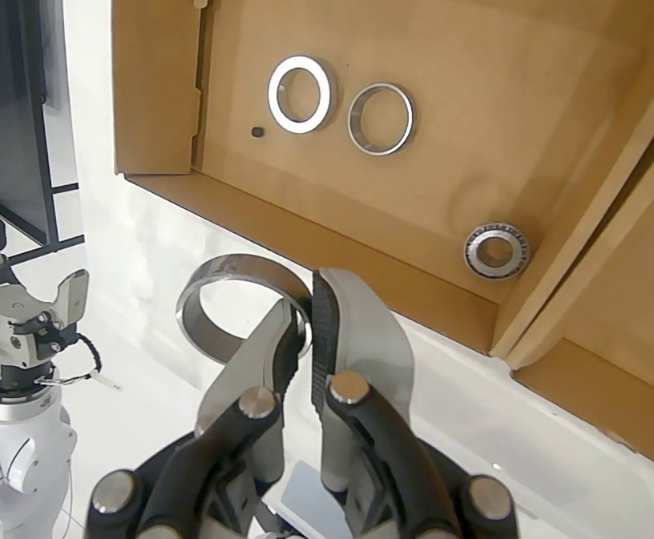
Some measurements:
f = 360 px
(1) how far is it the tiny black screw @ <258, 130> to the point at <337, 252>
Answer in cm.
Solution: 12.7
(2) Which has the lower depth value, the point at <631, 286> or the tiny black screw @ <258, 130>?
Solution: point at <631, 286>
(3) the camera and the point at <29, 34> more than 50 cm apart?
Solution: yes
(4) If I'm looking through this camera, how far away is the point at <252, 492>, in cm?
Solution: 8.0
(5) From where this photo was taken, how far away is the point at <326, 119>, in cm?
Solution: 27.2
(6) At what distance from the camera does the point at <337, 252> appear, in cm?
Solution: 28.3
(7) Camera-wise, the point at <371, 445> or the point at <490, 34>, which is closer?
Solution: point at <371, 445>
